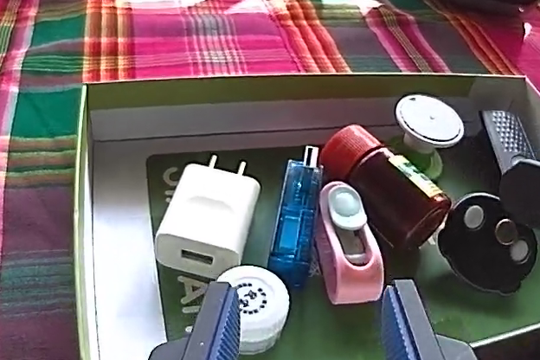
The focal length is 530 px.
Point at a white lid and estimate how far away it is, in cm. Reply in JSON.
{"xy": [262, 295], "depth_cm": 17.9}
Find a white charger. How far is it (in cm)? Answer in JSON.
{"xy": [204, 225], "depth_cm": 19.4}
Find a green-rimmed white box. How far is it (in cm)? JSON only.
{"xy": [137, 131], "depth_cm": 24.4}
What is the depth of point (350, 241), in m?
0.206
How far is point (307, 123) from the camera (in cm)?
26.8
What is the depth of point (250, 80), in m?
0.243
